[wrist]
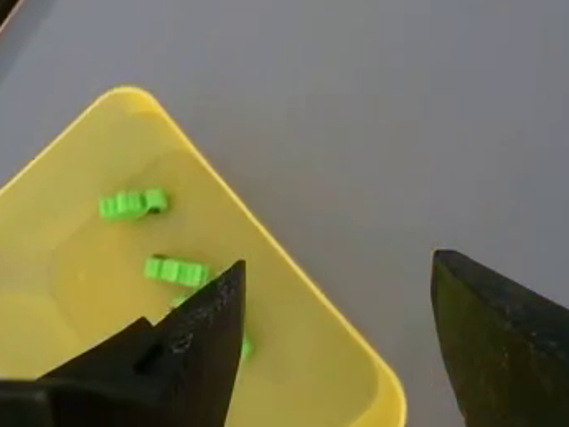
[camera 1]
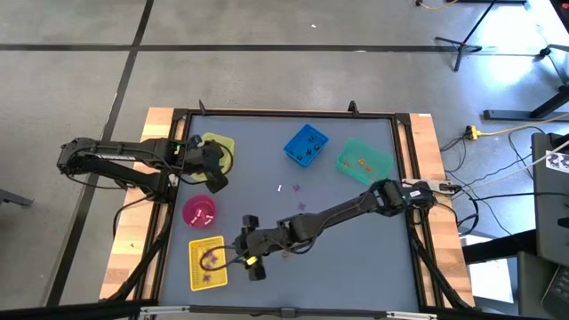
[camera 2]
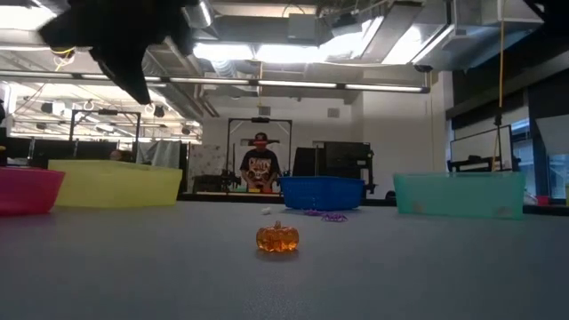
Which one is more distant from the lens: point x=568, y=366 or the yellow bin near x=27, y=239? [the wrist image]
the yellow bin near x=27, y=239

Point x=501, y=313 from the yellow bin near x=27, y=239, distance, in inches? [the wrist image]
10.2 inches

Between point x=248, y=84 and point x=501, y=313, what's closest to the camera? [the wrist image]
point x=501, y=313

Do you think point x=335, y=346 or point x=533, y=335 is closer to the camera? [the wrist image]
point x=533, y=335

